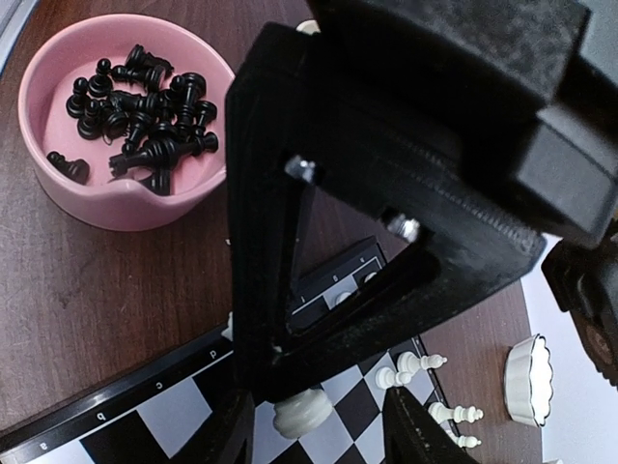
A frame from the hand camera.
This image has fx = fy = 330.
depth from camera for the point at [254, 185]
Report lengths in metres. Leave out the unit. Answer: 0.062
Checking: how far is the point at [343, 428] from my camera right now, in metres? Leave out the unit. Answer: 0.176
Give me the range from the camera to the point at [103, 405]. Report lengths in metres. Leave out the unit. Answer: 0.107
Give me the range from the camera to the point at [575, 299]. Report lengths in metres. Leave out the unit. Answer: 0.065
